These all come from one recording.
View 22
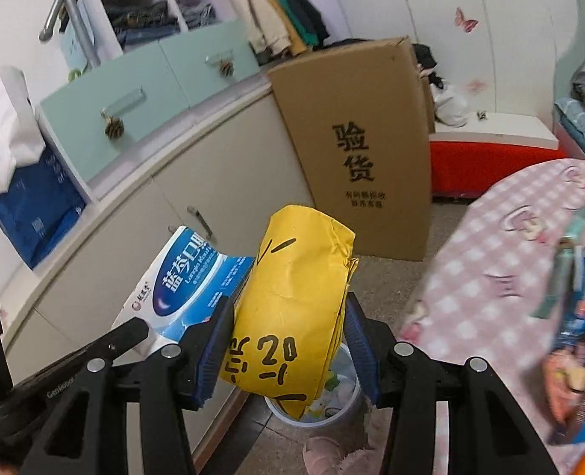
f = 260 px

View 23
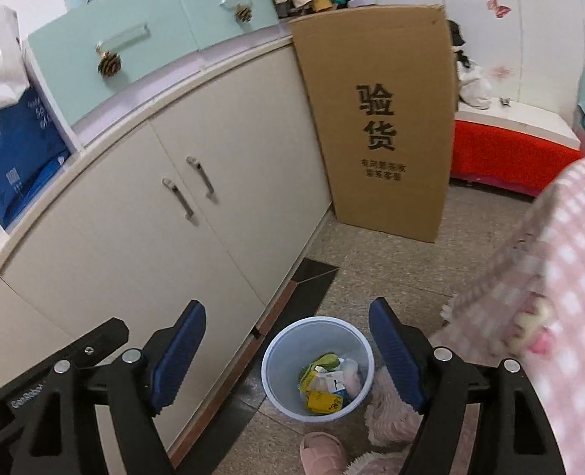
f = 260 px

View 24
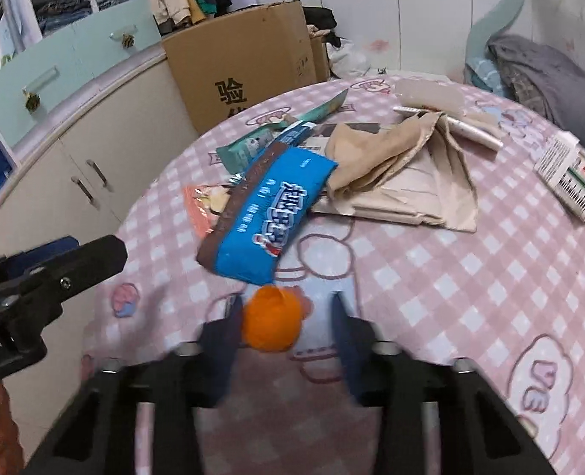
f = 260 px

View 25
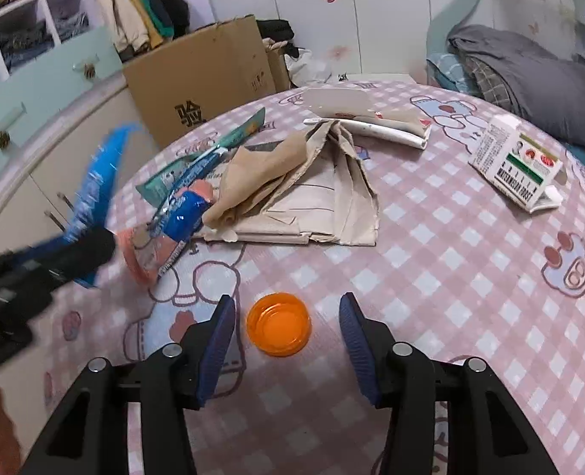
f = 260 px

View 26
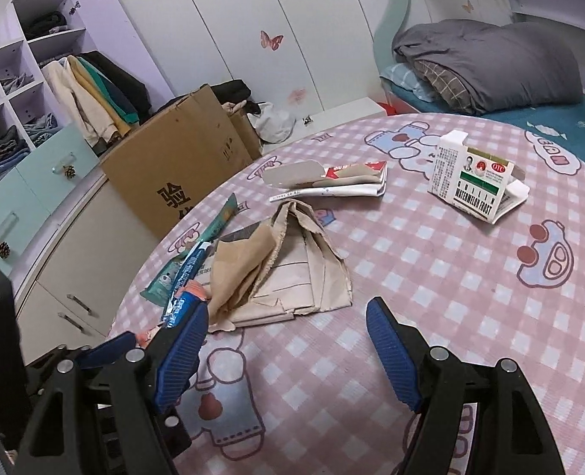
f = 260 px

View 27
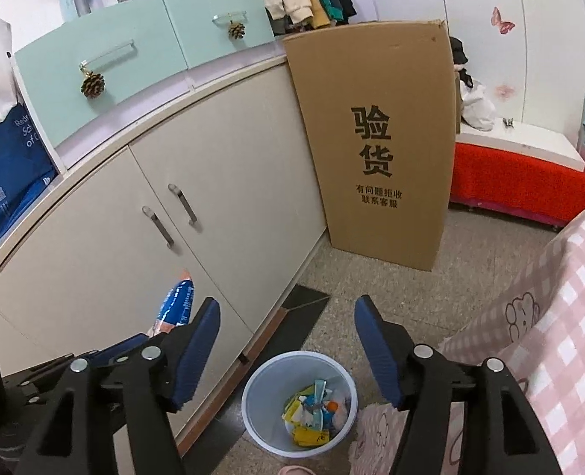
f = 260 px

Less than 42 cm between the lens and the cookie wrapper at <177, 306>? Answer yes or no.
yes

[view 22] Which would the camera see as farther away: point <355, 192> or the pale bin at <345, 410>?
point <355, 192>

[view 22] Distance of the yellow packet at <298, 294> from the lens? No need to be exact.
roughly 10 cm

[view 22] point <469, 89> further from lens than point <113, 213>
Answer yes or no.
yes

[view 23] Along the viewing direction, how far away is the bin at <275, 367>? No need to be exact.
roughly 59 cm

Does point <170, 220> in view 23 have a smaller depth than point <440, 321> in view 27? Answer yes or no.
yes

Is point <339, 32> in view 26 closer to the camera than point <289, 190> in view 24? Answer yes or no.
no

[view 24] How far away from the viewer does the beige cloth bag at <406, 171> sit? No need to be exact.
roughly 16 cm

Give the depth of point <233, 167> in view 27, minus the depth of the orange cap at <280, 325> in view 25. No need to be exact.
48 cm

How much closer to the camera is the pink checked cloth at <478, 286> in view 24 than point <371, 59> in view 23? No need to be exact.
44 cm

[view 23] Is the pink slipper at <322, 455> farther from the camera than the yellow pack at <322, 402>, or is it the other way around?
the yellow pack

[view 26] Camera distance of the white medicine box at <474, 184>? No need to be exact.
roughly 16 cm

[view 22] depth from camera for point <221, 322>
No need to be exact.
roughly 9 cm

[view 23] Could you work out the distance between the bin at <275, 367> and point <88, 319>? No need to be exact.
roughly 44 cm

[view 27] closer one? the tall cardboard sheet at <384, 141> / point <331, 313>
the tall cardboard sheet at <384, 141>

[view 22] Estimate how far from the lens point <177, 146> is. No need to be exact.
roughly 55 cm

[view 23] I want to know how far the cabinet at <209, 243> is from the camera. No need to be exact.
roughly 59 cm

